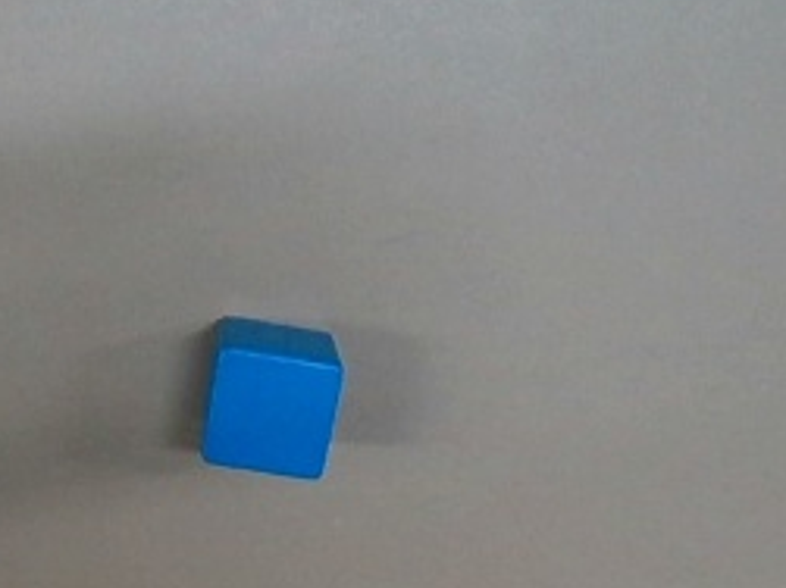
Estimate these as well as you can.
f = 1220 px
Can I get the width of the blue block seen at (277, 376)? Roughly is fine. 5 centimetres
